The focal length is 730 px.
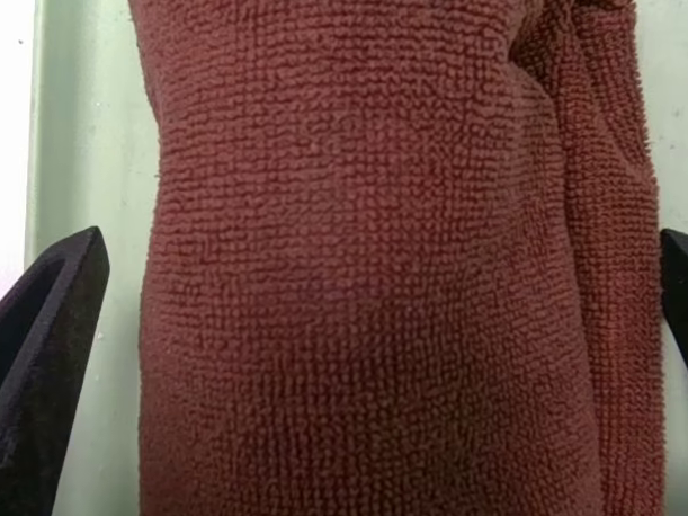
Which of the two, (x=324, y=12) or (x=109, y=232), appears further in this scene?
(x=109, y=232)

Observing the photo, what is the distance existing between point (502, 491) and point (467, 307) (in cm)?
2.4

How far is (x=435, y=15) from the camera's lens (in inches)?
3.22

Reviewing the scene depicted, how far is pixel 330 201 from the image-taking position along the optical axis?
80 millimetres

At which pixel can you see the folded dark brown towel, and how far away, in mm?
(383,263), 81 mm

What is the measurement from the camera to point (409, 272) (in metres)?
0.08

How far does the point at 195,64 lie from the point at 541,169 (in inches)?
1.92

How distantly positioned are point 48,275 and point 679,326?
9.8cm

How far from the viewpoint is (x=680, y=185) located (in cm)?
12.6

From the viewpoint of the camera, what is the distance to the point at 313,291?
3.17 inches

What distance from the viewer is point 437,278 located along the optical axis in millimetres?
83

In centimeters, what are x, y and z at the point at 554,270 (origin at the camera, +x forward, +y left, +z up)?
(10.3, -3.0, -0.2)

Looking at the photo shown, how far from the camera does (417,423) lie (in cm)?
8.4

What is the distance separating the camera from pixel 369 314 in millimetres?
81

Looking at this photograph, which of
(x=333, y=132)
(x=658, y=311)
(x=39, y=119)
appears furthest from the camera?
(x=39, y=119)

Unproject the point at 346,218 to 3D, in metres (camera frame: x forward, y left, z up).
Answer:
(0.080, 0.000, 0.004)

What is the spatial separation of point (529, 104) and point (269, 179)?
0.127ft

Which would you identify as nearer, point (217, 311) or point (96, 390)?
point (217, 311)
